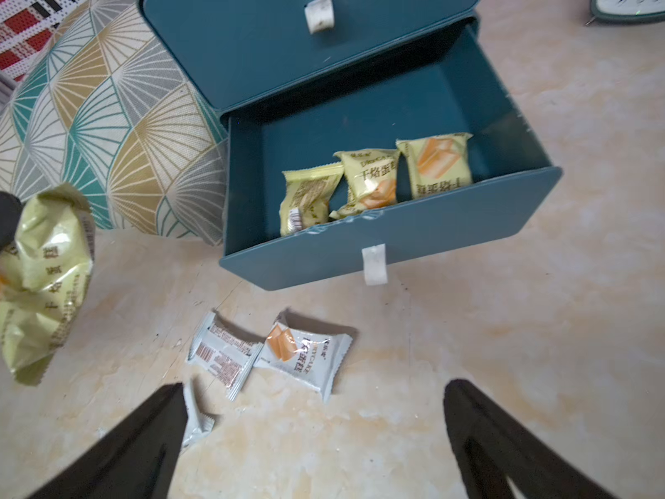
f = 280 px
**the move, not forward, that aims the claw at the yellow cookie packet at (x=371, y=165), in millimeters? Number only. Use signs: + is right and up.**
[43, 44]

**Along the approach direction, how far is the white cookie packet at (x=304, y=354) past the fingertips, in millimeters? Number only.**
126

**Estimate how much forward motion is left before the fingertips draw level with the yellow cookie packet at (x=371, y=165). (in millimeters) Number only.**
151

**How far across, left or right, is the white cookie packet at (x=304, y=354) from the jaws, in millimeters? Number only. Count right as positive.**
-7

